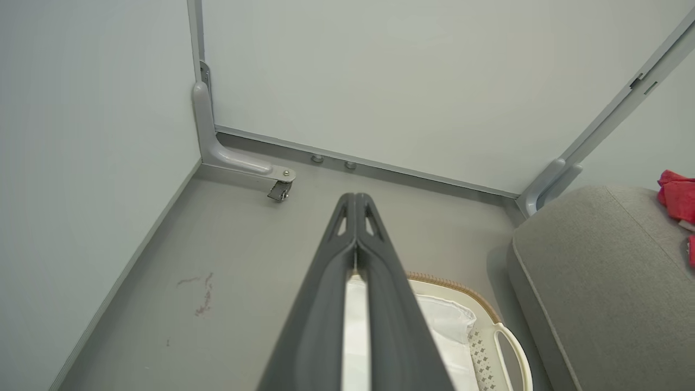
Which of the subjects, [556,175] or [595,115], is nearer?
[595,115]

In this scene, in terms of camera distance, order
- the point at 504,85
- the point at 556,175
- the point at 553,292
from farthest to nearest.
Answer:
the point at 556,175 → the point at 504,85 → the point at 553,292

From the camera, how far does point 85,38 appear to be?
0.237 m

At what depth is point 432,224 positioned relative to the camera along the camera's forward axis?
75.0 centimetres

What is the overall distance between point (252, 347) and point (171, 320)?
5.59 inches

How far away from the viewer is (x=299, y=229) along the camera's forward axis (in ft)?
2.044

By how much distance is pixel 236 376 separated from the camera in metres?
0.397

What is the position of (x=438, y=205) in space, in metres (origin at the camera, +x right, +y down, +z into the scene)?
(0.277, 0.057, 0.816)

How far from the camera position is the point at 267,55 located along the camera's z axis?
560 mm

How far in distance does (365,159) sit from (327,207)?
17.7 cm

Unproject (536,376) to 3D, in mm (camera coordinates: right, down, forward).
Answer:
(368, 373, 496)

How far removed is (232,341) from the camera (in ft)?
1.409

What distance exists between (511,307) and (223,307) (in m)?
0.630

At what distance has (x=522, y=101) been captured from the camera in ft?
2.072

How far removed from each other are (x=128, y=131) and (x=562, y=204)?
754 mm

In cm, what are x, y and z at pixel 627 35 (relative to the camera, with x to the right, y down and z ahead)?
(59.8, -32.6, 52.5)

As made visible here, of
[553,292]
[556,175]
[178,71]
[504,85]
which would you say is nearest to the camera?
[178,71]

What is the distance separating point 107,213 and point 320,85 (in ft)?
1.511

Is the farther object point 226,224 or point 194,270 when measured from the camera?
point 226,224

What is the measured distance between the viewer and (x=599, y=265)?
419 mm

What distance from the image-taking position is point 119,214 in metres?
0.347

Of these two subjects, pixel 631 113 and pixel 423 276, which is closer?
pixel 423 276

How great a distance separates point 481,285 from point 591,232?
27.2cm
